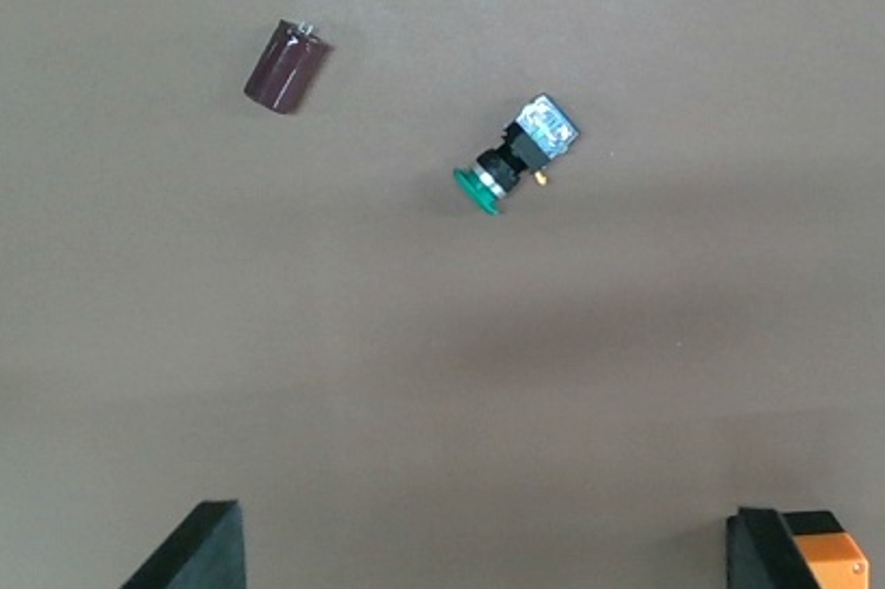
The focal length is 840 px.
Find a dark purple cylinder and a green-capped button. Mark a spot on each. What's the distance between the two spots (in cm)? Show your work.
Dark purple cylinder: at (288, 67), depth ≈ 50.5 cm
Green-capped button: at (514, 158), depth ≈ 51.8 cm
Gap across the image ≈ 14.7 cm
Depth gap = 51.8 - 50.5 = 1.3 cm
Total distance = sqrt(gap across the image^2 + depth gap^2) = sqrt(14.7^2 + 1.3^2) = 14.8 cm
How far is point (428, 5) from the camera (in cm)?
52.2
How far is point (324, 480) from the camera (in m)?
0.573
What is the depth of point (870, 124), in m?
0.539
